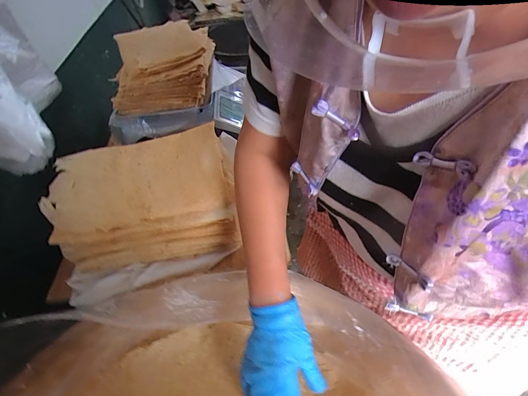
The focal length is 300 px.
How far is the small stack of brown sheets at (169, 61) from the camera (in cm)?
75.1
